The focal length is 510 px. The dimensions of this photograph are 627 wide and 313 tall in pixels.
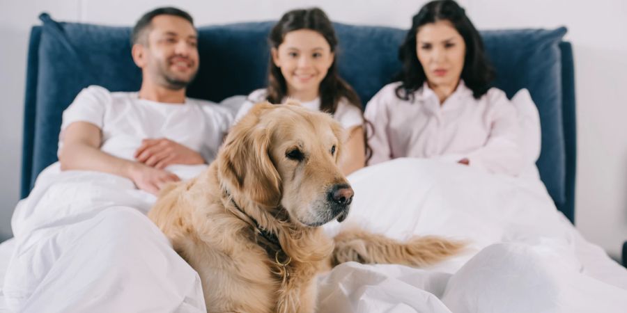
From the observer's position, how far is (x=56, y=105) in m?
2.24

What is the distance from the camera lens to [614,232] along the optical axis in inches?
100

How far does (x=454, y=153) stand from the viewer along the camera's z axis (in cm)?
202

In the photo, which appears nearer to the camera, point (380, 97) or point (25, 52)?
point (380, 97)

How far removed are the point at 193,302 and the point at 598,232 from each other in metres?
2.34

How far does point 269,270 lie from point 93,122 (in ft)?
4.44

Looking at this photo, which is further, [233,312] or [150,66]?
[150,66]

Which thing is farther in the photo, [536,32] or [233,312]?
[536,32]

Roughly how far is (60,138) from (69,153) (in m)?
0.30

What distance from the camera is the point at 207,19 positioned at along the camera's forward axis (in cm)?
267

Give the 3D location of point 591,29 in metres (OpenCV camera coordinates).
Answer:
(1.34, -0.61, 2.47)

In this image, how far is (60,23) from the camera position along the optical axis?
7.58 ft

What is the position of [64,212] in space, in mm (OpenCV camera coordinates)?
(-726, 163, 1496)

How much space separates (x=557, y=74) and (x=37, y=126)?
2.27 metres

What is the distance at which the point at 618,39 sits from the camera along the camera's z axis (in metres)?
2.44

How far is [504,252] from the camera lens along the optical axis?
1.01 meters

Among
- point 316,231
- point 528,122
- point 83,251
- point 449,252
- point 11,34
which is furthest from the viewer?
point 11,34

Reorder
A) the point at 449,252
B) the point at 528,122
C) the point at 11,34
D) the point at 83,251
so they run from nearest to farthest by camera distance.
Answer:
the point at 83,251 → the point at 449,252 → the point at 528,122 → the point at 11,34

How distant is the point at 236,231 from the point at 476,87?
1450 millimetres

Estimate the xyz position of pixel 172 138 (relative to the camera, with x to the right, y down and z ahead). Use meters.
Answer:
(-0.58, -0.07, 2.10)

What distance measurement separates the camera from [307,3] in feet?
8.58

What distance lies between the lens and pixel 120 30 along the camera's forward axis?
2318 millimetres

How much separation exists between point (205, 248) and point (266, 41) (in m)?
1.45
